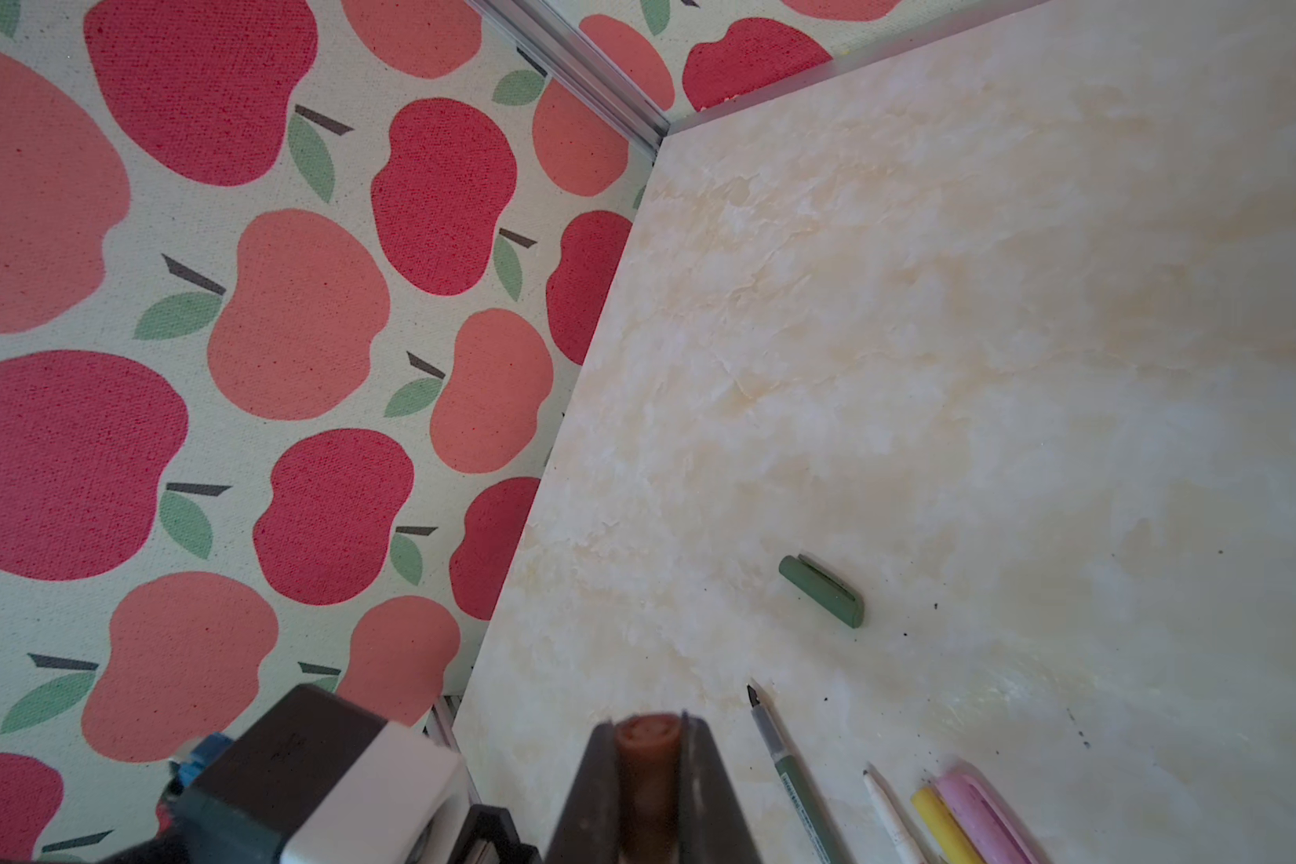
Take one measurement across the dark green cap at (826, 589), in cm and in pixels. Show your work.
Physical size ≈ 5.6 cm
Edge pixels: (785, 557), (864, 618)
Apparent size = √((864 − 785)² + (618 − 557)²) = 100 px
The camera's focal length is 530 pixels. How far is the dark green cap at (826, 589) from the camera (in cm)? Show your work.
Distance from the camera = focal length × physical size ÷ apparent size = 530 × 5.6 ÷ 100 = 29.7 cm
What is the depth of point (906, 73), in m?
0.380
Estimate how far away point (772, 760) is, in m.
0.320
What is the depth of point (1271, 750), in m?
0.184
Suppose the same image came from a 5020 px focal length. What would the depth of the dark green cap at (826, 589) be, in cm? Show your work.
Distance from the camera = focal length × physical size ÷ apparent size = 5020 × 5.6 ÷ 100 = 281.1 cm
